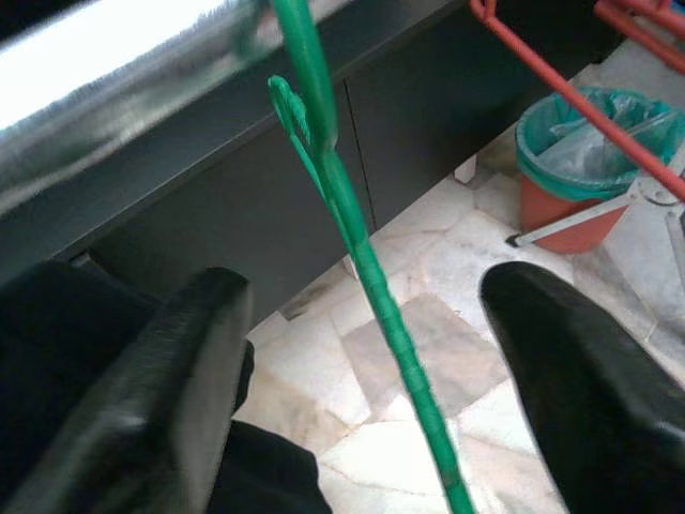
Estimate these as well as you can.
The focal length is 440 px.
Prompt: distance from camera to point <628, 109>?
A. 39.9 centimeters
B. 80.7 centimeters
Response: B

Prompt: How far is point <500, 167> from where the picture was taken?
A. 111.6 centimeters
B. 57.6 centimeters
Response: A

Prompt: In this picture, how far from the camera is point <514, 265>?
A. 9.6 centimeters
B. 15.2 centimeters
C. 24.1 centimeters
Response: A

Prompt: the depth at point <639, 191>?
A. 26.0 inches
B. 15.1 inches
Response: A

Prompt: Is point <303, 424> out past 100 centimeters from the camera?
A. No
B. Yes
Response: A

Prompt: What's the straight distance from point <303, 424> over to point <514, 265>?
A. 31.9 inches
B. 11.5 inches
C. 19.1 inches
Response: A

